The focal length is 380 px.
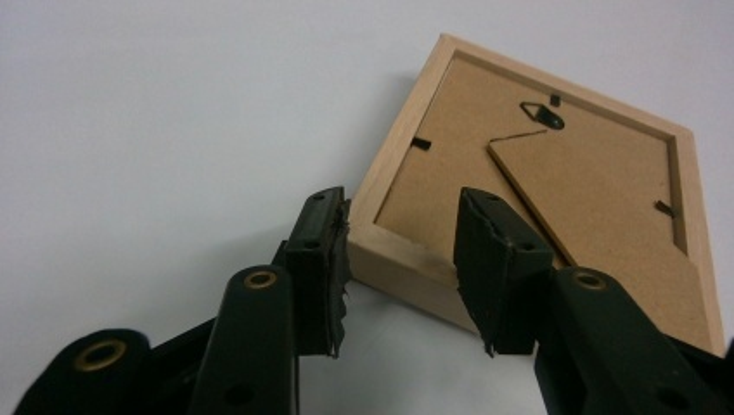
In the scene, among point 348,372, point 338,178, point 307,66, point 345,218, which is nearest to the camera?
point 345,218

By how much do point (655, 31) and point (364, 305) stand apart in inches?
11.80

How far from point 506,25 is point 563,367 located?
240 mm

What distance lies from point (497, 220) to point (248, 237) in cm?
9.3

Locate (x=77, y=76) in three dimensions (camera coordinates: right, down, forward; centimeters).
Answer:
(-13.1, -5.9, 16.8)

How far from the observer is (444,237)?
121 millimetres

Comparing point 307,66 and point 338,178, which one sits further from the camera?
point 307,66

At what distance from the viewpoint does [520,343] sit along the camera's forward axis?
76 millimetres

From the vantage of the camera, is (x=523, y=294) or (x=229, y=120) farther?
(x=229, y=120)

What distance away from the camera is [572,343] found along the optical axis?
0.195 ft

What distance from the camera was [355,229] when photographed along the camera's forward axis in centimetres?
10.9

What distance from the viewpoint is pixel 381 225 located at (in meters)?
0.12

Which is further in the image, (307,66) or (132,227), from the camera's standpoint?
(307,66)

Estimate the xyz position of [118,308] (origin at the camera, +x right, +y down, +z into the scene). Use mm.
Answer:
(-80, 32, 120)

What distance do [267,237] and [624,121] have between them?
16.2 cm

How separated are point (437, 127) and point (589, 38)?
18.1 centimetres

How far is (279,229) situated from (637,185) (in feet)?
0.46

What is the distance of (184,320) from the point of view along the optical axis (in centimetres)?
12.1

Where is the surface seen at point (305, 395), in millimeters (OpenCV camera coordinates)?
(-19, 58, 115)

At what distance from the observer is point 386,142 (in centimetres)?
13.5

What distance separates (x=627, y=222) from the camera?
13.1cm

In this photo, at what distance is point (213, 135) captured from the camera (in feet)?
0.53

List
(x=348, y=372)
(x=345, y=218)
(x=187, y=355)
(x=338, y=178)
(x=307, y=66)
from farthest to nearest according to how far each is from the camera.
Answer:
(x=307, y=66) → (x=338, y=178) → (x=348, y=372) → (x=345, y=218) → (x=187, y=355)
